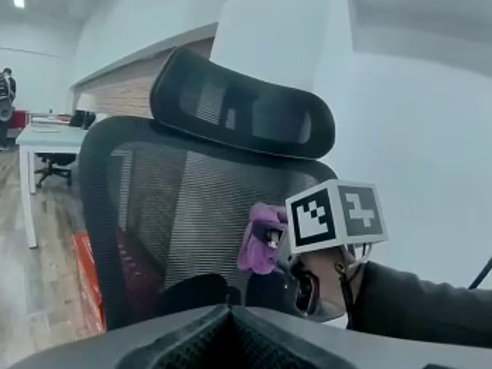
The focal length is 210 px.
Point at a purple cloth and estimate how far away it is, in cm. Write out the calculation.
Position in the image: (258, 255)
Edge pixels: (253, 272), (272, 205)
Size in pixels = √((272 - 253)² + (272 - 205)²) = 70 px
Actual size ≈ 11.9 cm
Depth = focal length · actual size / size in pixels = 210 · 11.9 / 70 = 35.7 cm
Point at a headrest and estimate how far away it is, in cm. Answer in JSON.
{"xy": [209, 102], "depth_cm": 34.3}
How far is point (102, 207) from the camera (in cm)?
28.1
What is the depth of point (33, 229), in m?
1.197
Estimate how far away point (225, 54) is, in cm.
61.7
